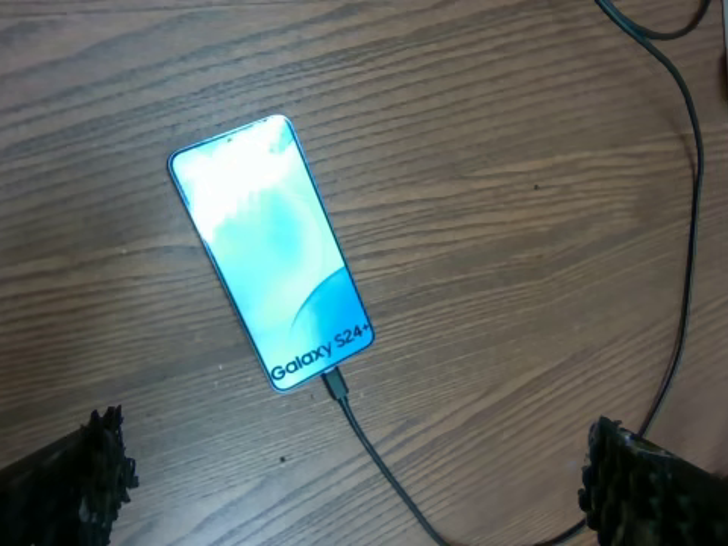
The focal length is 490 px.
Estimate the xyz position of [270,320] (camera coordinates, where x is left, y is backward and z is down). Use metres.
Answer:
(0.057, -0.303, 0.029)

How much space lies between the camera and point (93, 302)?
0.890 ft

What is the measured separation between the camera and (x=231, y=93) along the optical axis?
0.946 ft

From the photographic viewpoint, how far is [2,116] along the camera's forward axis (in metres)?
0.25

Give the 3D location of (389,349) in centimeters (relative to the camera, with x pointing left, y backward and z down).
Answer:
(-1.7, -34.5, 5.3)

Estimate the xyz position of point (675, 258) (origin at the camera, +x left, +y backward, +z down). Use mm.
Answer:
(-285, -451, -13)

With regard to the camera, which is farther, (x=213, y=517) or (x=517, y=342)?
(x=517, y=342)

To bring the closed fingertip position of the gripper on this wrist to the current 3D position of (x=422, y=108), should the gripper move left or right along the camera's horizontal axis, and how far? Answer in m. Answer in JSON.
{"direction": "right", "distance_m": 0.042}

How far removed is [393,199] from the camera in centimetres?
33.5

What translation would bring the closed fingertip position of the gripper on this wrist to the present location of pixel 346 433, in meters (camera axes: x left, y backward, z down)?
(0.010, -0.244, 0.076)

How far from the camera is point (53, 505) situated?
0.249 ft

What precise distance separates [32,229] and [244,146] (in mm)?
121

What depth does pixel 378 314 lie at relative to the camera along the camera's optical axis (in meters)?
0.34

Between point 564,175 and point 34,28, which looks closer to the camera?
point 34,28

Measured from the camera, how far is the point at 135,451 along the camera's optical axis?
0.944ft

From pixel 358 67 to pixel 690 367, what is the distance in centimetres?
42.1

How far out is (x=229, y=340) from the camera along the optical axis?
30.2cm

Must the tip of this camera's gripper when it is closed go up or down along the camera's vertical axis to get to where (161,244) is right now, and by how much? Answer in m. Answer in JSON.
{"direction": "up", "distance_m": 0.050}

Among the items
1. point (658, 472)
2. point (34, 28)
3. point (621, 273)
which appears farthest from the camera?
point (621, 273)

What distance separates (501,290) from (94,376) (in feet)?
0.92

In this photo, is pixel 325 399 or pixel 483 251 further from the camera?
pixel 483 251

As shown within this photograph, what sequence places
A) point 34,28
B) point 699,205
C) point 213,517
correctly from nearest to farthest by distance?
point 34,28
point 213,517
point 699,205

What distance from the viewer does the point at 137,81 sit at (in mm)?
269

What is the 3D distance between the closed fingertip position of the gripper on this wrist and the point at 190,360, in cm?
22.5

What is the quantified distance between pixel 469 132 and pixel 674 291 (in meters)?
0.26

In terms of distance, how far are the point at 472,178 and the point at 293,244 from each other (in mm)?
143

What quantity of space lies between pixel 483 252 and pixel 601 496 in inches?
11.22
